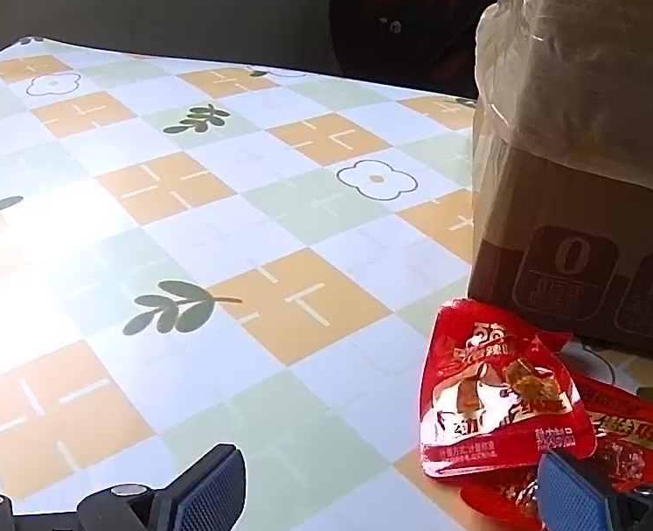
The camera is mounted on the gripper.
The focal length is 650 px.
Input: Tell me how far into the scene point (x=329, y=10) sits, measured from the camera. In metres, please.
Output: It's about 1.377 m away.
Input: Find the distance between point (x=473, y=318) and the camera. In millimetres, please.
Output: The camera is 255 mm from point (x=473, y=318).
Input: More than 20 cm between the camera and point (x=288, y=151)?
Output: Yes
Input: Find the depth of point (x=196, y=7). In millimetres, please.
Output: 1195 mm, roughly.
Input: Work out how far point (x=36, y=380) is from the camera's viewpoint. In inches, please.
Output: The camera is 8.6 in from point (x=36, y=380).
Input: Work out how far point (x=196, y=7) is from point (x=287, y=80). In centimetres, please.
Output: Close to 86.1 cm.
